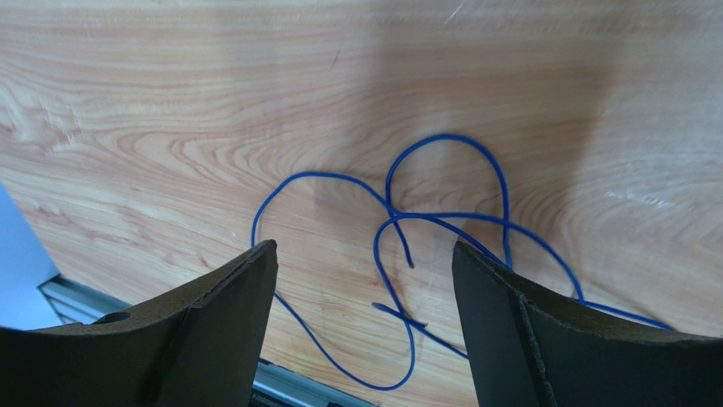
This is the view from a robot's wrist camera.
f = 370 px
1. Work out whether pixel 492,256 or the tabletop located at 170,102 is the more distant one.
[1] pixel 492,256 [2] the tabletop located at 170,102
2
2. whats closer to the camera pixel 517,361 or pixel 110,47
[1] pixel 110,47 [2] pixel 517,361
2
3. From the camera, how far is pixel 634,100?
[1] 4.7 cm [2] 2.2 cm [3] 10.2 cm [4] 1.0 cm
3
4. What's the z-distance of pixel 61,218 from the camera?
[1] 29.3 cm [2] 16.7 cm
1
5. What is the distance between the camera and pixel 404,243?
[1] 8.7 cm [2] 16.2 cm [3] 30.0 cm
2
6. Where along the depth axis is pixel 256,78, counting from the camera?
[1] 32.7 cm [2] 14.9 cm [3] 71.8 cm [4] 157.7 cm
2
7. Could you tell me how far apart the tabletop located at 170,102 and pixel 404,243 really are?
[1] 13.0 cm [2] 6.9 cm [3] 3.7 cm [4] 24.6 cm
1
